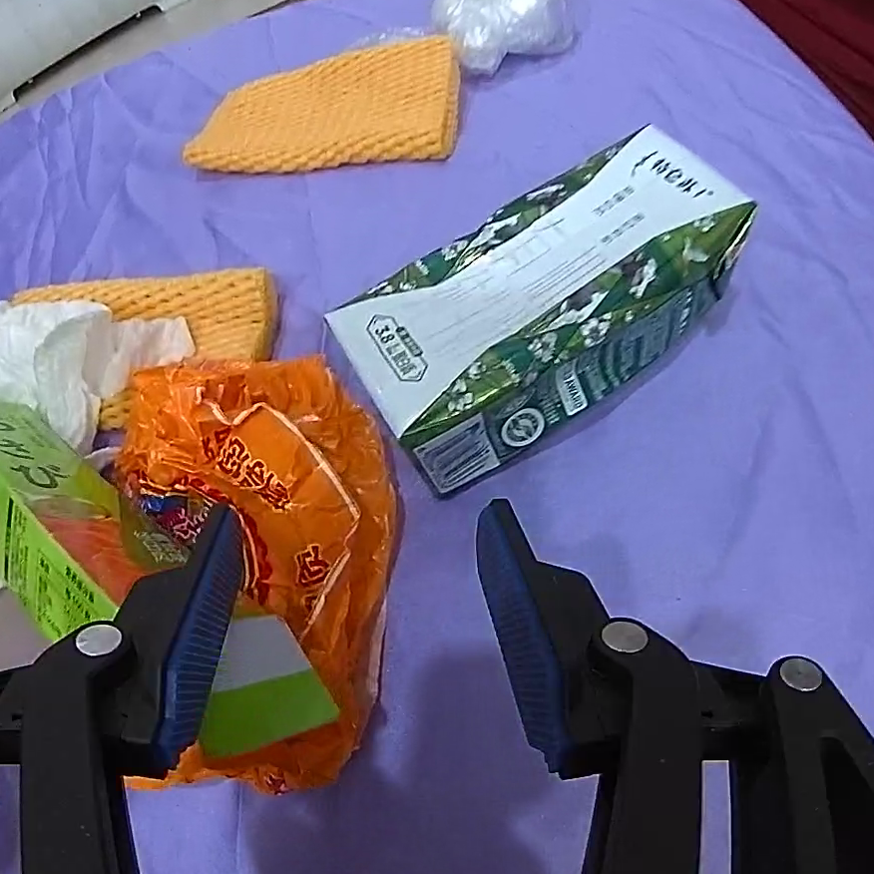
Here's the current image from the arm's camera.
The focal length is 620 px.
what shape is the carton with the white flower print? It's a long rectangular box with slightly pinched-in sides.
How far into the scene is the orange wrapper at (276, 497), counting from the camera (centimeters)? Roughly 15.0 centimeters
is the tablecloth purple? Yes, the tablecloth is purple.
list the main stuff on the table green-and-white carton, orange plastic bag, lime green box, two orange netted sleeves, white tissue, clear plastic
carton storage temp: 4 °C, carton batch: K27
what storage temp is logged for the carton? 4 °C
